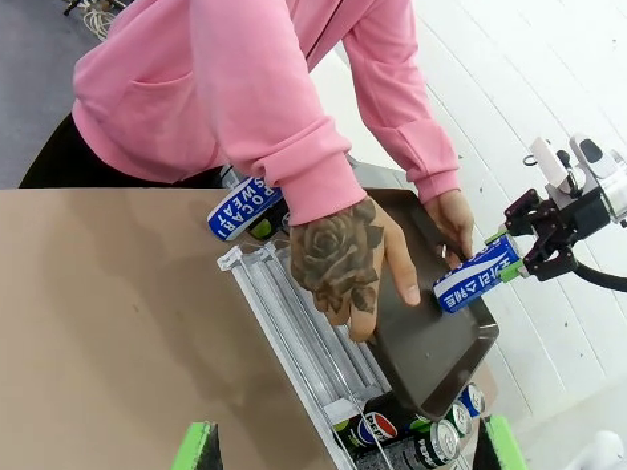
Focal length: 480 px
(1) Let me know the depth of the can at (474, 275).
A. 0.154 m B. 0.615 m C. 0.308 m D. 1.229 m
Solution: B
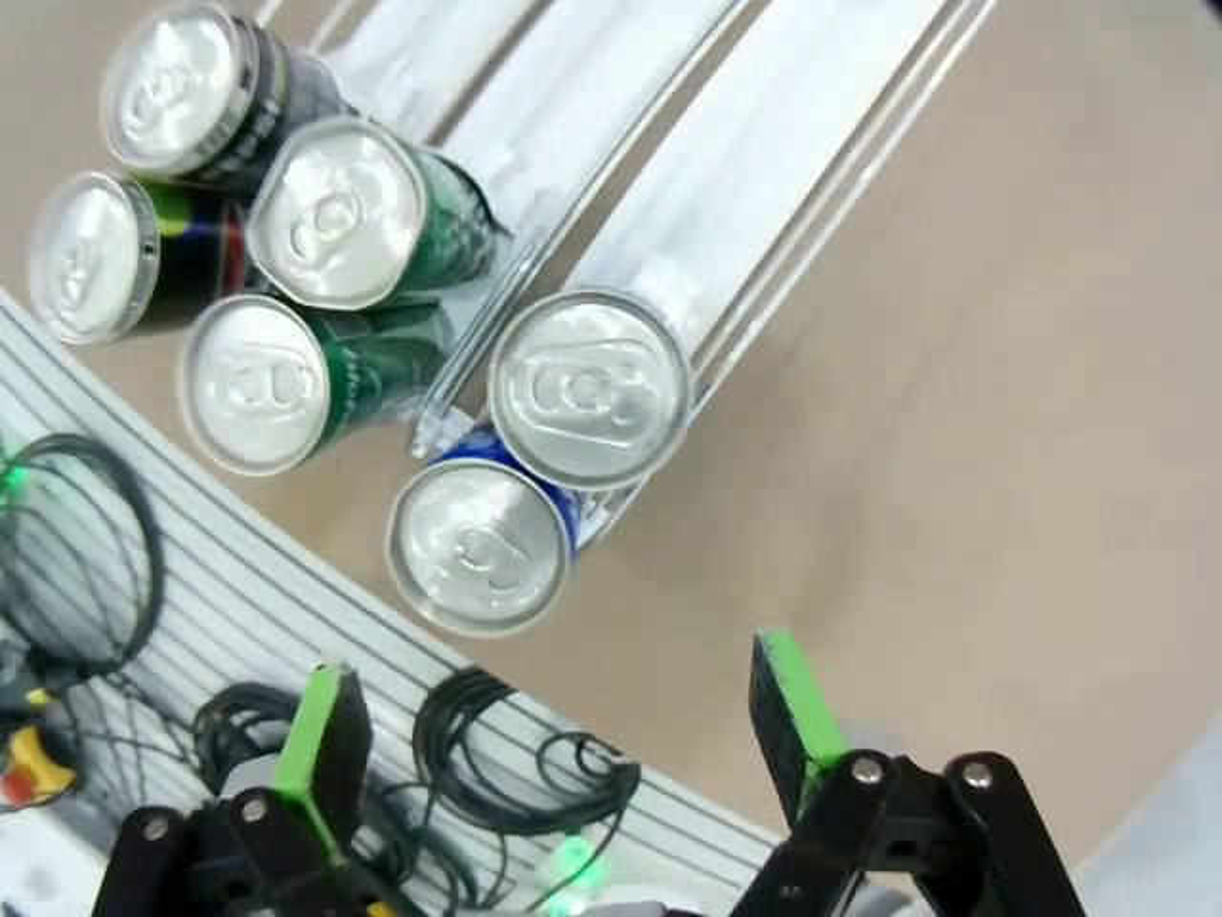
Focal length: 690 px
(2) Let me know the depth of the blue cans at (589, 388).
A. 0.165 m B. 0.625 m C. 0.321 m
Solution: A
